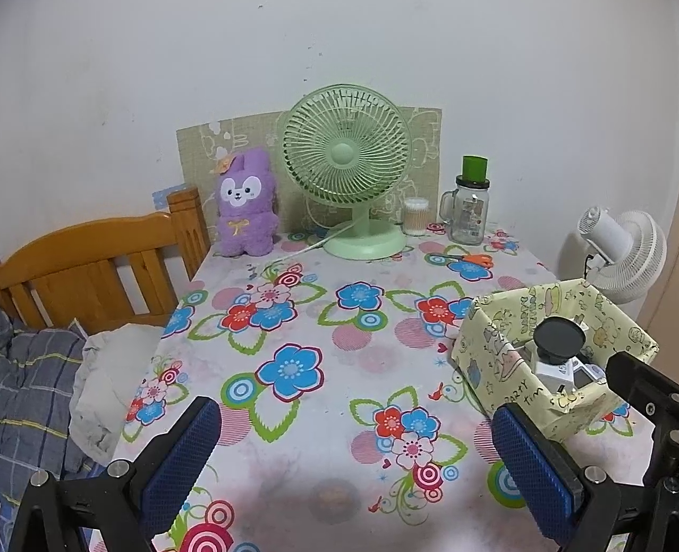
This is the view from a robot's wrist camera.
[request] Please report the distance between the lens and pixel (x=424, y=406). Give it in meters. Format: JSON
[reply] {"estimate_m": 0.324}
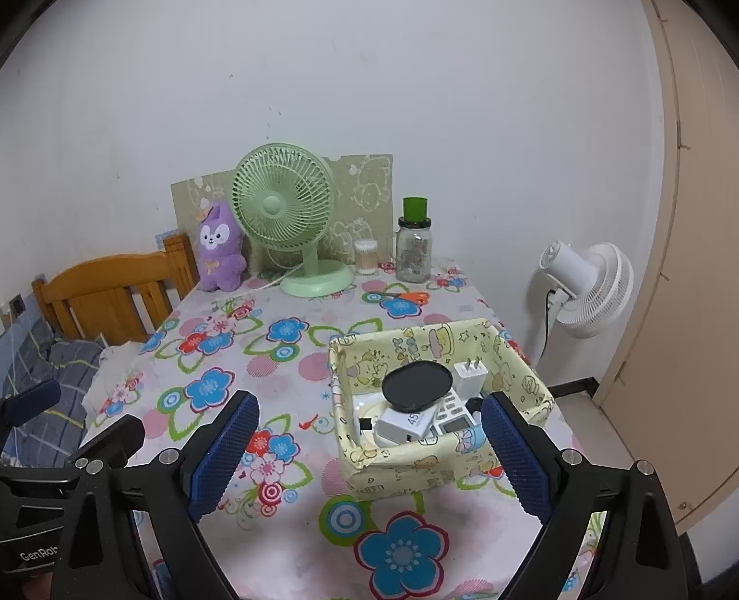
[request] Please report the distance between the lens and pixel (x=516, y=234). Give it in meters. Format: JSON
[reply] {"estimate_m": 0.764}
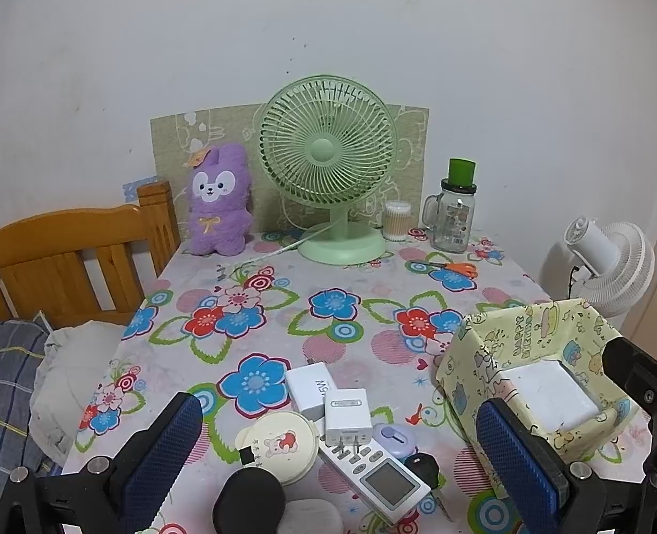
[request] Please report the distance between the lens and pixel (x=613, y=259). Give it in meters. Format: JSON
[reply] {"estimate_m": 0.614}
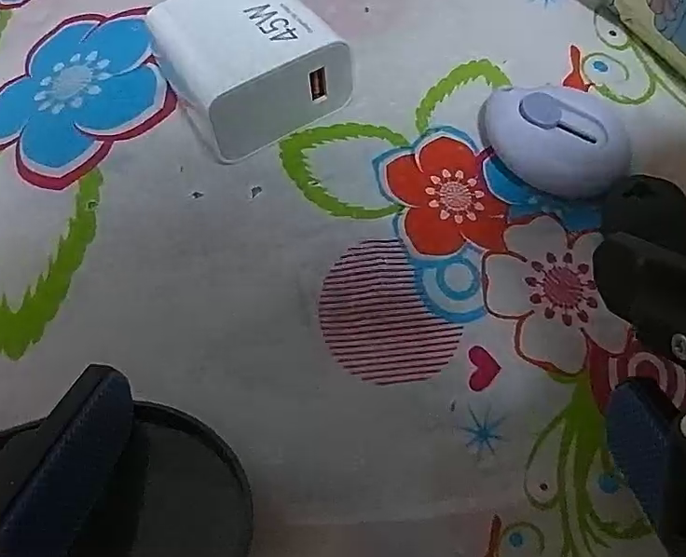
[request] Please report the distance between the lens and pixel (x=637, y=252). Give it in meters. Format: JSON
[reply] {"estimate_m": 0.105}
